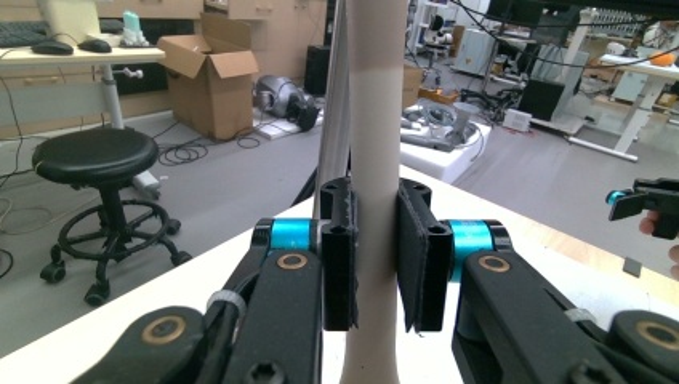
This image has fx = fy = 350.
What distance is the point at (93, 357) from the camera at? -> 30.0 centimetres
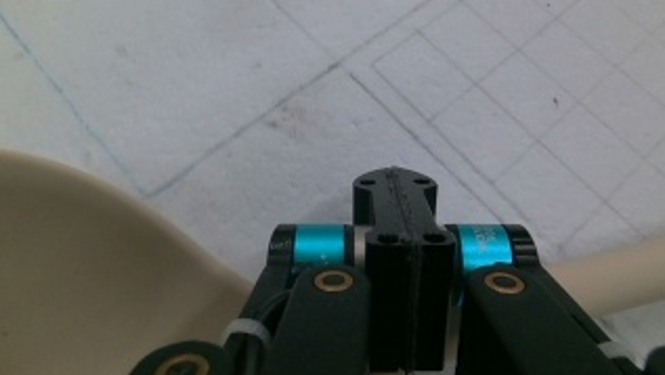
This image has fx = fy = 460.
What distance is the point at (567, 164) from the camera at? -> 12.2 centimetres
